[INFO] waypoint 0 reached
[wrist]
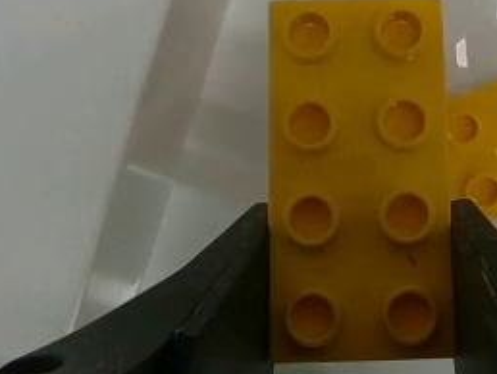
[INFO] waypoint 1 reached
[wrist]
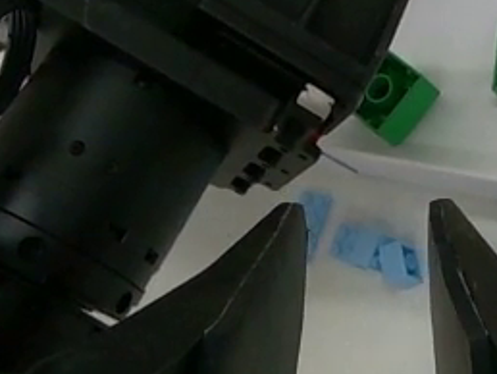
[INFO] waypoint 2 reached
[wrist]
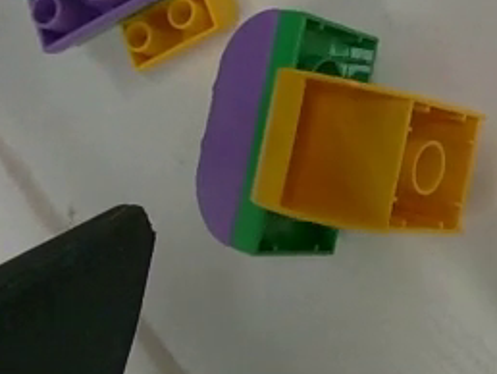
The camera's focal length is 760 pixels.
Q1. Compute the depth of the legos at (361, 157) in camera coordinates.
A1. From where the picture was taken, the legos at (361, 157) is about 0.171 m away.

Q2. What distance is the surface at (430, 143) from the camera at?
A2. The range from the camera to the surface at (430, 143) is 0.175 m.

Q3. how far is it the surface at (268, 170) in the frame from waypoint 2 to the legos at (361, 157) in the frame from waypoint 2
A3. The segment joining the surface at (268, 170) in the frame from waypoint 2 and the legos at (361, 157) in the frame from waypoint 2 has a length of 0.021 m.

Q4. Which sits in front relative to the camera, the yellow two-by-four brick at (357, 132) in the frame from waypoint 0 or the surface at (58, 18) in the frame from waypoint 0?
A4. Depth-wise, of the yellow two-by-four brick at (357, 132) in the frame from waypoint 0 and the surface at (58, 18) in the frame from waypoint 0, the nearer is the yellow two-by-four brick at (357, 132) in the frame from waypoint 0.

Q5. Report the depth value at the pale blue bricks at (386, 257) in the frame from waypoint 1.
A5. In camera coordinates, the pale blue bricks at (386, 257) in the frame from waypoint 1 has a depth of 0.311 m.

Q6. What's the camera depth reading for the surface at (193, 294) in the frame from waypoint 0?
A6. The surface at (193, 294) in the frame from waypoint 0 sits 0.101 m from the camera.

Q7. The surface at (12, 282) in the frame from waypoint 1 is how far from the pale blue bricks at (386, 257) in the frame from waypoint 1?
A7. The actual distance between the pale blue bricks at (386, 257) in the frame from waypoint 1 and the surface at (12, 282) in the frame from waypoint 1 is close to 0.166 m.

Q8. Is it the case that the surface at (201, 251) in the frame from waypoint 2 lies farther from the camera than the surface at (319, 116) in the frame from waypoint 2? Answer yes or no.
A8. yes

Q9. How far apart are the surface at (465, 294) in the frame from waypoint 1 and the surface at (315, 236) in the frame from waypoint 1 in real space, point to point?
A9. The estimated distance from the surface at (315, 236) in the frame from waypoint 1 to the surface at (465, 294) in the frame from waypoint 1 is 0.257 m.

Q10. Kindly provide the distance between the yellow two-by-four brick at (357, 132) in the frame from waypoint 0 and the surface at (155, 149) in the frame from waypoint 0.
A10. The surface at (155, 149) in the frame from waypoint 0 lies at a distance from the yellow two-by-four brick at (357, 132) in the frame from waypoint 0 of about 0.086 m.

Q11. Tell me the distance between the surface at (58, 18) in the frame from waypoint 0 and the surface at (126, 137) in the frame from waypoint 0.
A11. The surface at (58, 18) in the frame from waypoint 0 and the surface at (126, 137) in the frame from waypoint 0 are 0.062 m apart.

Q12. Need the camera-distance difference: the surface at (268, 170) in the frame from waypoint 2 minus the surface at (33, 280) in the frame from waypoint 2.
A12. The difference in camera distance, the surface at (268, 170) in the frame from waypoint 2 minus the surface at (33, 280) in the frame from waypoint 2, is 0.065 m.

